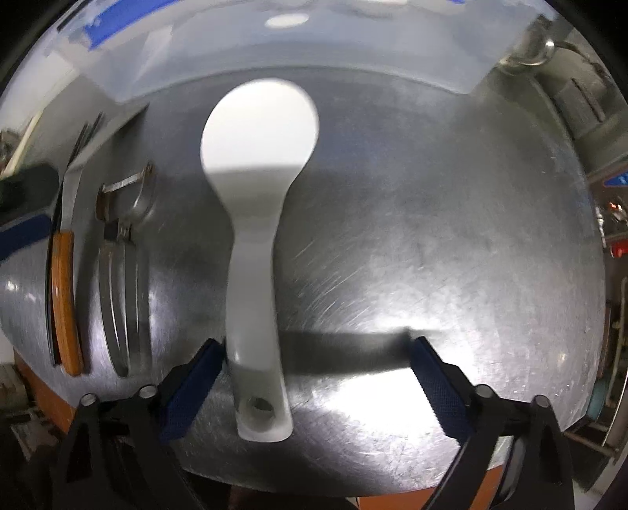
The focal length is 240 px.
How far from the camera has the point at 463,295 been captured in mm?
131

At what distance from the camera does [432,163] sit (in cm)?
14.2

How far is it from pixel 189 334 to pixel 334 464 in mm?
126

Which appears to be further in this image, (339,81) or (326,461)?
(339,81)

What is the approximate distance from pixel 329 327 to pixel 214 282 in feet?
0.238

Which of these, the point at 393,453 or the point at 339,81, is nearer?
the point at 393,453

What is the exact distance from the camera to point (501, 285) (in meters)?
0.130

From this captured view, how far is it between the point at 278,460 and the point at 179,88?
321mm

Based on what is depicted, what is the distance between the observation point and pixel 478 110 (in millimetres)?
148

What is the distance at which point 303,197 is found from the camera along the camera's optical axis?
0.141 metres

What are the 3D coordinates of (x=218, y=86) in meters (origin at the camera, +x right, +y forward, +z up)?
(-0.082, 0.156, 0.159)

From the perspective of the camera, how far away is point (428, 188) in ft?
0.459

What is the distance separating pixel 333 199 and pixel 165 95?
204 mm

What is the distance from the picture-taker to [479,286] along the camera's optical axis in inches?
5.17

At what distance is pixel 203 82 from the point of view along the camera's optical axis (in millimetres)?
158

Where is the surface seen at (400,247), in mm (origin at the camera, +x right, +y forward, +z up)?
(52, 136, 12)

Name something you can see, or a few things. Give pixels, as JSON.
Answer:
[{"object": "white rice paddle", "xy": [258, 220]}]
